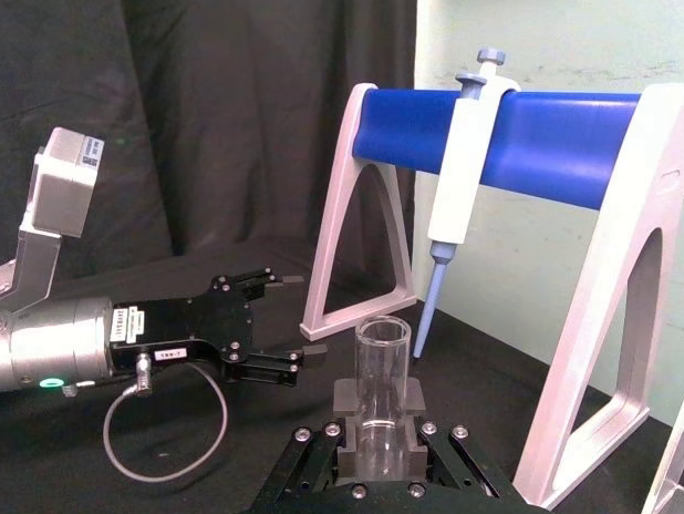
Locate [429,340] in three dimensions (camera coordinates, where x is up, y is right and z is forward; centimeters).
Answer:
(-9.8, 10.4, 51.2)

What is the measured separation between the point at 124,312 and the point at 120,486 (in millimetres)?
135

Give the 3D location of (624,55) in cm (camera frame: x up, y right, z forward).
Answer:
(27.0, 37.9, 57.8)

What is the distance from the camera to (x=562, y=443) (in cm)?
28.1

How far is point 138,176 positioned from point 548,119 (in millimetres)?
588

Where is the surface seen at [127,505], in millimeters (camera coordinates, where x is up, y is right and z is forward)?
(-180, -155, 314)

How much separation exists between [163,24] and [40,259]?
0.52 meters

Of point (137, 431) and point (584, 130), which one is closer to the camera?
point (584, 130)

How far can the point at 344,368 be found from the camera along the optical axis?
1.536 ft

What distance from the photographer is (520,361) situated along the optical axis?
47.2 cm

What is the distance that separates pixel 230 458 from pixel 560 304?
2.091 ft

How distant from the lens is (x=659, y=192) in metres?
0.24

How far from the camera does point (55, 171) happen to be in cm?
20.4

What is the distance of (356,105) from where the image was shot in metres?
0.44

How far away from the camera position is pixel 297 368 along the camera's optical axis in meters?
0.32

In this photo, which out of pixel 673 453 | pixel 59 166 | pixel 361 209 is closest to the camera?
pixel 59 166

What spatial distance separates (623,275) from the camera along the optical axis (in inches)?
9.88

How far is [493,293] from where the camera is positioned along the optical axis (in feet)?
2.89

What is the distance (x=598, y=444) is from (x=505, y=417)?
7.6 centimetres

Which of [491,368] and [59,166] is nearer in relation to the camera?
[59,166]

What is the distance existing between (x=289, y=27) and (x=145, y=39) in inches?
8.87

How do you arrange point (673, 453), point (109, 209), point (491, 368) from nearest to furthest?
point (673, 453) → point (491, 368) → point (109, 209)

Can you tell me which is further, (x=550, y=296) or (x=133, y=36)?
(x=550, y=296)
